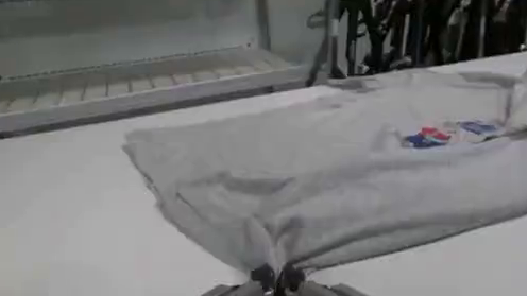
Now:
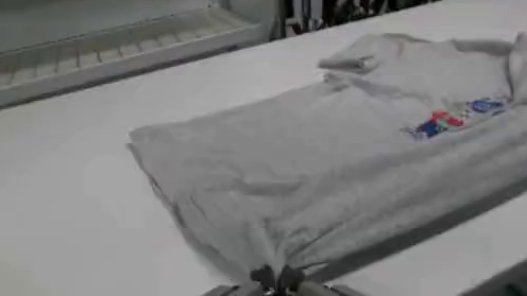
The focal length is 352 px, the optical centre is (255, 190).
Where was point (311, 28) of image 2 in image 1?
[356, 73]
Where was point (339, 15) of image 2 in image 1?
[387, 63]
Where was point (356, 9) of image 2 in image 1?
[401, 57]
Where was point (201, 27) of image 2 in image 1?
[240, 64]
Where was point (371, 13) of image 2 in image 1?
[417, 64]
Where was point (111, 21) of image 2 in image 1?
[145, 53]
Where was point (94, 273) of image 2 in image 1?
out of view
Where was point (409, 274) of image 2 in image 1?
out of view
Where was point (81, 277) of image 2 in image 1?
out of view
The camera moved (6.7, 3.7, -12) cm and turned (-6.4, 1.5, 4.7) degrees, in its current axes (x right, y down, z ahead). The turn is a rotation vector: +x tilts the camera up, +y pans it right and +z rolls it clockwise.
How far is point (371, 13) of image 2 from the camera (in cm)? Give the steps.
Same point in image 1: (417, 64)
Lens distortion: small
Without the rotation = (417, 64) rotated by (6.4, -1.5, -4.7) degrees = (401, 6)
Shift in x = 401 − 371 = 30 px
Pixels from centre = 401 − 255 = 146 px
Depth = (focal length × move right − pixels from centre × move ahead) / shift = (352 × 6.7 − 146 × (-12)) / 30 = (2358.4 − (-1752)) / 30 = 4110.4 / 30 = 137.0 cm
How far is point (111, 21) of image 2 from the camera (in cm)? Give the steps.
Same point in image 1: (145, 53)
Lens distortion: small
Without the rotation = (145, 53) rotated by (6.4, -1.5, -4.7) degrees = (116, 15)
Shift in y = 15 − 21 = -6 px, too small to triangulate
Estimated depth ≈ 122.2 cm
